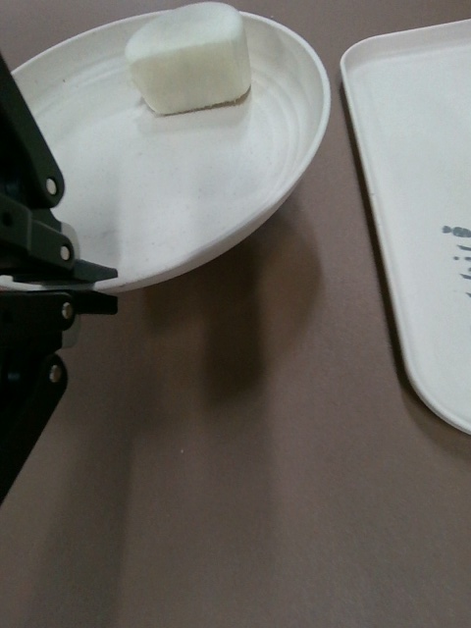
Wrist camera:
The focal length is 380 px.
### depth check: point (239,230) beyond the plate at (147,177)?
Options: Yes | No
No

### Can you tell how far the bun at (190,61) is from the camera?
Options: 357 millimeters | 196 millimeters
196 millimeters

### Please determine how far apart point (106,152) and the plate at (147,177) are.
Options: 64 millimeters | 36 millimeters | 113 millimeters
36 millimeters

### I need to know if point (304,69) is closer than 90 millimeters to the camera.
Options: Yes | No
No

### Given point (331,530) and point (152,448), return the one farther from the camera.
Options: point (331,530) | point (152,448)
point (152,448)

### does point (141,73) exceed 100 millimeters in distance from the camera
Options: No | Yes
Yes

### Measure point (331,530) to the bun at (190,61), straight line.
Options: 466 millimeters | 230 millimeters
230 millimeters

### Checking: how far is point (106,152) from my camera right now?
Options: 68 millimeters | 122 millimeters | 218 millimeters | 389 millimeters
218 millimeters

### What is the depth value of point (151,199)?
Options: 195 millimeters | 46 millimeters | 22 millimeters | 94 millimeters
195 millimeters

